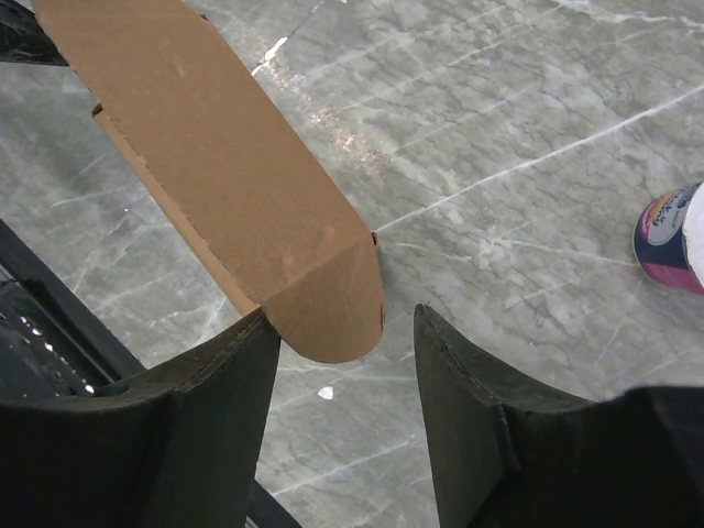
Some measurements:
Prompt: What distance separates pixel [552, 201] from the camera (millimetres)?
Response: It's 259 millimeters away.

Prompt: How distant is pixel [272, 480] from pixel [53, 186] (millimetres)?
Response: 237 millimeters or so.

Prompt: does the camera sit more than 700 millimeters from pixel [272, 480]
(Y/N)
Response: N.

